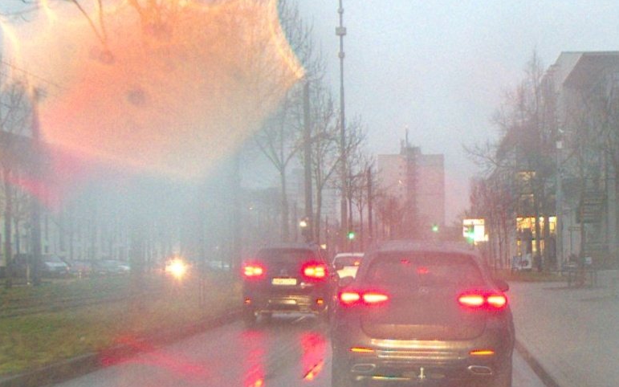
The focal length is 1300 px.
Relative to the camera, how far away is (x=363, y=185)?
40.6 feet

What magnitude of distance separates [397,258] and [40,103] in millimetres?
44031

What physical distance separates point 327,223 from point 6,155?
140ft

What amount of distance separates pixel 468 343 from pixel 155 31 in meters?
13.6

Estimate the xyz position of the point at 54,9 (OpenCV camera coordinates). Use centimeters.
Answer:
(-481, -334, 2564)

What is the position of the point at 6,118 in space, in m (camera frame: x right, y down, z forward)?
(-11.87, -2.79, 53.23)

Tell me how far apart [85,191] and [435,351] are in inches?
2189

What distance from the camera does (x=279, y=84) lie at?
127ft

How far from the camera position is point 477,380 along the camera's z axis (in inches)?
480

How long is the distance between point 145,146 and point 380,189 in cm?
1416

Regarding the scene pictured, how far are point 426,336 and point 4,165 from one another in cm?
4304

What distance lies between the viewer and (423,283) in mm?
12336

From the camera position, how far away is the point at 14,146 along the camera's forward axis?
5353cm

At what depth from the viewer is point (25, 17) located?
25.8 meters

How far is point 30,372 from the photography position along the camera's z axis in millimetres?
14893

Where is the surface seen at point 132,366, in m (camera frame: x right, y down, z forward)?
(-2.26, 2.13, 17.03)

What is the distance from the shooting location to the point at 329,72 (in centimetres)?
3914

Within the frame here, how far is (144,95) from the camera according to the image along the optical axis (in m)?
25.9
